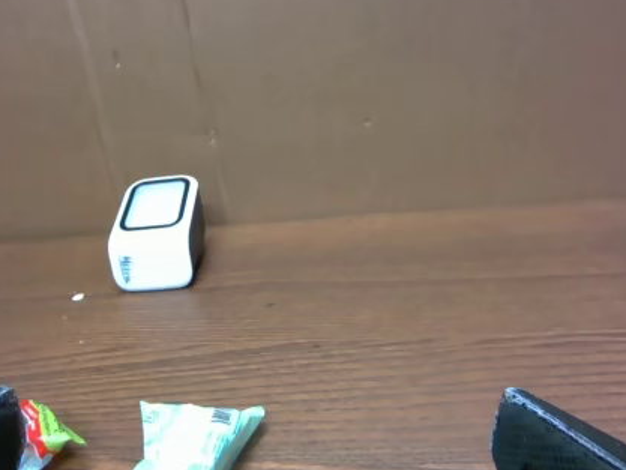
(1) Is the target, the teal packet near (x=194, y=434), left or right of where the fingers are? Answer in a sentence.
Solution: To center on the teal packet near (x=194, y=434), the arm must translate left.
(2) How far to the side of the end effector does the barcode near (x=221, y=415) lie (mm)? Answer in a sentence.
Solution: To line the gripper up with the barcode near (x=221, y=415), it needs to move 22mm to the left.
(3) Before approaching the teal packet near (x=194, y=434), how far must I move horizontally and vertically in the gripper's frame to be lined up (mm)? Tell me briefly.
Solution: The gripper should go 37mm to the left and 156mm down.
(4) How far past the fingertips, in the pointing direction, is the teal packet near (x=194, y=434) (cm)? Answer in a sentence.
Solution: The remaining forward travel before the fingers are even with the teal packet near (x=194, y=434) is 14.1cm.
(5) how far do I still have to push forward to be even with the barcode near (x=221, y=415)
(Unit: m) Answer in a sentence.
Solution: In the pointing direction, the distance still to close between the jaws and the barcode near (x=221, y=415) is 0.156m.
